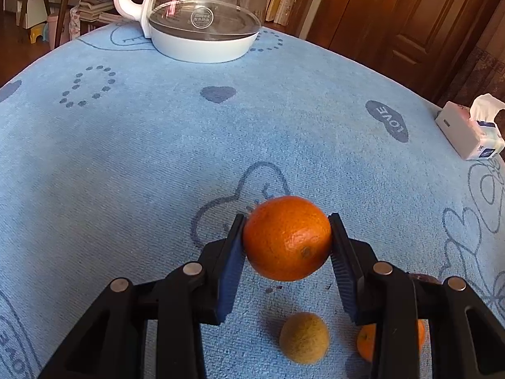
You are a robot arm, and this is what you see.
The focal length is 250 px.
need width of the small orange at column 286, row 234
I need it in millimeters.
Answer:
36
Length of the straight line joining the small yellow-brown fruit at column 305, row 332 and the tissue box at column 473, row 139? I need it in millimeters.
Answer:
356
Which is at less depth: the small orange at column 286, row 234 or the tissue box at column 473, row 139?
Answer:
small orange
